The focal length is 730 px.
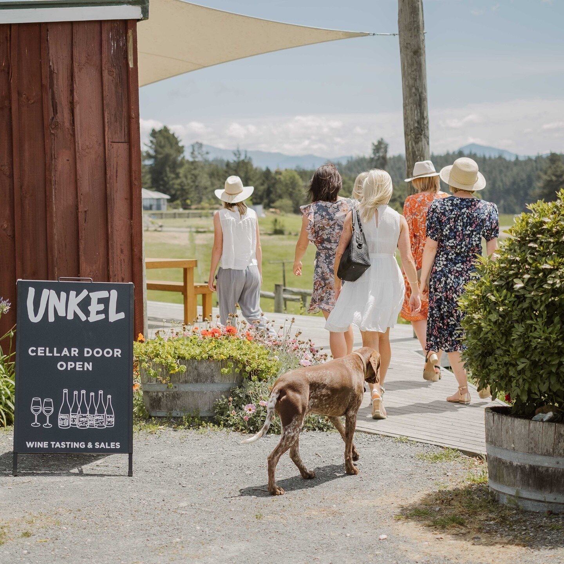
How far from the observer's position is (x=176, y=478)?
14.0 feet

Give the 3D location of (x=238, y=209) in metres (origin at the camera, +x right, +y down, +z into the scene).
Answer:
(-0.43, -0.72, 7.21)

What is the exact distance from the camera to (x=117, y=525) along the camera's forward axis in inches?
139

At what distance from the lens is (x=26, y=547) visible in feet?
10.6

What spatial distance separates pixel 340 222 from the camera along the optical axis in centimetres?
623

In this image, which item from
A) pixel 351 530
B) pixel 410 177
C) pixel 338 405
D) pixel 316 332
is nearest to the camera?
pixel 351 530

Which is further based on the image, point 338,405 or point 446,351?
point 446,351

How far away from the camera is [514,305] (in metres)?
3.59

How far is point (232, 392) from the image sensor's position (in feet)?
18.0

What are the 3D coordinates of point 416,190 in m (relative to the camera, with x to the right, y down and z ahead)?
(1.47, -1.00, 8.03)

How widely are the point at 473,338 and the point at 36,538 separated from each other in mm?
2322

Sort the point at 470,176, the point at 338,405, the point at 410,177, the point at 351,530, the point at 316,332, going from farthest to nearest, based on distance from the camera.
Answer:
the point at 316,332
the point at 410,177
the point at 470,176
the point at 338,405
the point at 351,530

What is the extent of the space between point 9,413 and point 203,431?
1.52 meters

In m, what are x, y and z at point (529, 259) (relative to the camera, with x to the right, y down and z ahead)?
(1.21, -0.11, 3.58)

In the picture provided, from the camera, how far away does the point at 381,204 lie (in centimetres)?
541

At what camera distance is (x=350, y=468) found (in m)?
4.35

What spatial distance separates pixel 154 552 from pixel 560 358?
204cm

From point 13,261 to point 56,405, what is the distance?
1.96 meters

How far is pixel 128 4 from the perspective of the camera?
576cm

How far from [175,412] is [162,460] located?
85cm

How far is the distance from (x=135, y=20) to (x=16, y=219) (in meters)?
1.87

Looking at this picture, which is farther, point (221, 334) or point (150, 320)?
point (150, 320)

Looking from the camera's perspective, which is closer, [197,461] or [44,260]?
[197,461]
